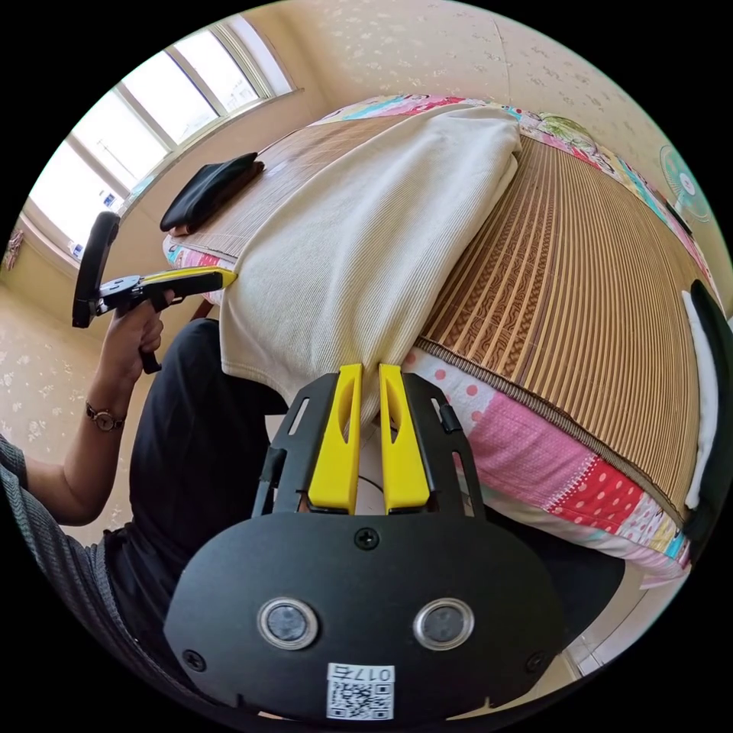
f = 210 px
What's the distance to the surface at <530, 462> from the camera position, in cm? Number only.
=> 14
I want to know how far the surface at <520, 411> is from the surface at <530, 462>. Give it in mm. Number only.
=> 45
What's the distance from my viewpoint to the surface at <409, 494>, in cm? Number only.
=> 6
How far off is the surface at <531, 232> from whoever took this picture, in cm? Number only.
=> 18
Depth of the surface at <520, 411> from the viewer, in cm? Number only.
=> 14
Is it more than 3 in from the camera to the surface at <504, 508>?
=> yes
